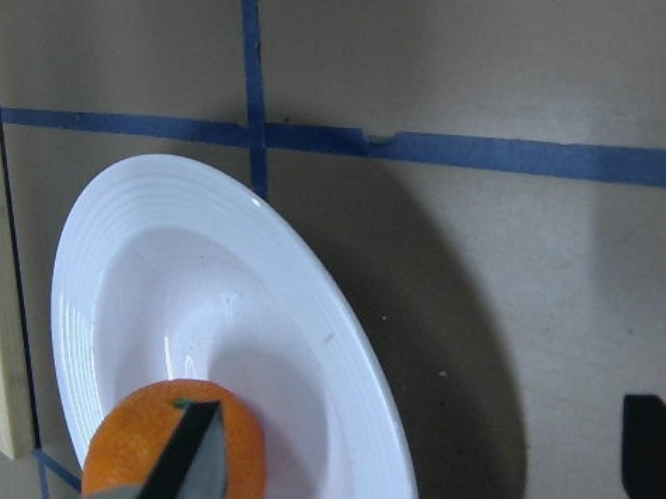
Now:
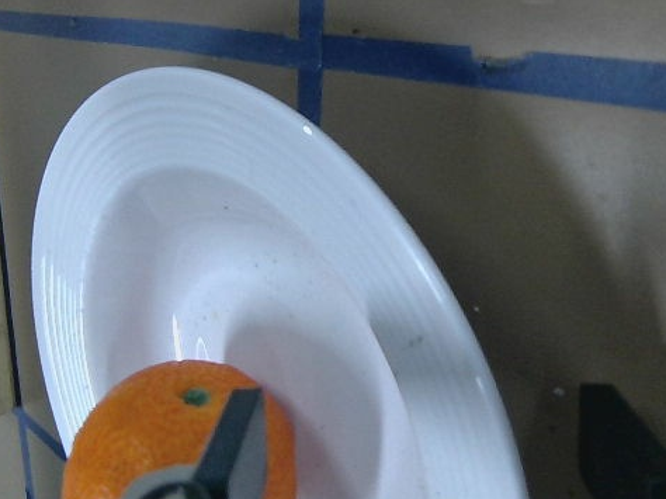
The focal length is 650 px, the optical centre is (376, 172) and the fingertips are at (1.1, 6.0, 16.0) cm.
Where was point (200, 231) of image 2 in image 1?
[183, 276]
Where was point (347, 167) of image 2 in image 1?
[278, 223]
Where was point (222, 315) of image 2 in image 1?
[204, 343]
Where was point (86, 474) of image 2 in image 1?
[100, 463]
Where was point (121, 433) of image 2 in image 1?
[126, 431]
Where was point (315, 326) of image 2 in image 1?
[274, 346]
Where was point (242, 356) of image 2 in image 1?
[221, 373]
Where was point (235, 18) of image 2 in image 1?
[202, 112]
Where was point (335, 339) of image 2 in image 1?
[289, 357]
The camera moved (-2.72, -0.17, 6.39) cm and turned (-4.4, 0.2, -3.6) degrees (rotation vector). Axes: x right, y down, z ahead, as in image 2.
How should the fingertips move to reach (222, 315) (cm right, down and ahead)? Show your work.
Same point in image 1: (204, 343)
Lens distortion: small
Without the rotation = (204, 343) rotated by (4.4, -0.2, 3.6) degrees = (196, 280)
Parallax in y = 280 − 315 = -35 px
Pixels from centre = 280 − 172 = 108 px
Depth = (focal length × move down − pixels from centre × move ahead) / parallax = (650 × (-0.17) − 108 × 6.39) / (-35) = (-110.5 − 690.12) / (-35) = -800.62 / (-35) = 22.9 cm
Right of the camera = (x − centre x) × depth / focal length = (222 − 376) × 22.9 / 650 = -5.4 cm
Down from the camera = (y − centre y) × depth / focal length = (315 − 172) × 22.9 / 650 = 5.0 cm
Offset = (right, down, depth) − fingertips = (-5.4, 5.0, 22.9) − (1.1, 6.0, 16.0) = (-6.5, -1.0, 6.9) cm
Between the fingers? no
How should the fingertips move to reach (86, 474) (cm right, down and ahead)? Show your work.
Same point in image 1: (100, 463)
Lens distortion: small
Without the rotation = (100, 463) rotated by (4.4, -0.2, 3.6) degrees = (90, 388)
Parallax in y = 388 − 474 = -86 px
Pixels from centre = 388 − 172 = 216 px
Depth = (focal length × move down − pixels from centre × move ahead) / parallax = (650 × (-0.17) − 216 × 6.39) / (-86) = (-110.5 − 1380.24) / (-86) = -1490.74 / (-86) = 17.3 cm
Right of the camera = (x − centre x) × depth / focal length = (86 − 376) × 17.3 / 650 = -7.7 cm
Down from the camera = (y − centre y) × depth / focal length = (474 − 172) × 17.3 / 650 = 8.0 cm
Offset = (right, down, depth) − fingertips = (-7.7, 8.0, 17.3) − (1.1, 6.0, 16.0) = (-8.8, 2.0, 1.3) cm
Between the fingers? no
